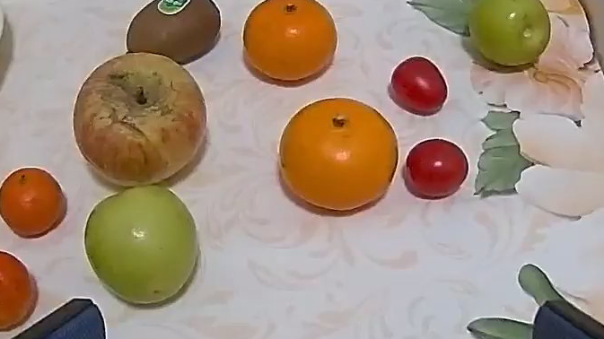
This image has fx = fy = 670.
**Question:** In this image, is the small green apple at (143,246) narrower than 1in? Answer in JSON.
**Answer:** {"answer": false}

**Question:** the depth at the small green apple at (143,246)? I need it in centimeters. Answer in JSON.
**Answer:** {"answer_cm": 29}

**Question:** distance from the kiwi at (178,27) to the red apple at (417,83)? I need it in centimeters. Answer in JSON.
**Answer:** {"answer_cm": 15}

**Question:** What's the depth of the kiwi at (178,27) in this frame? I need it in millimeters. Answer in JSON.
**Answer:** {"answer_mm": 409}

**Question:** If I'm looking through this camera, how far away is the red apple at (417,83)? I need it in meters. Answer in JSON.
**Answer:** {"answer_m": 0.39}

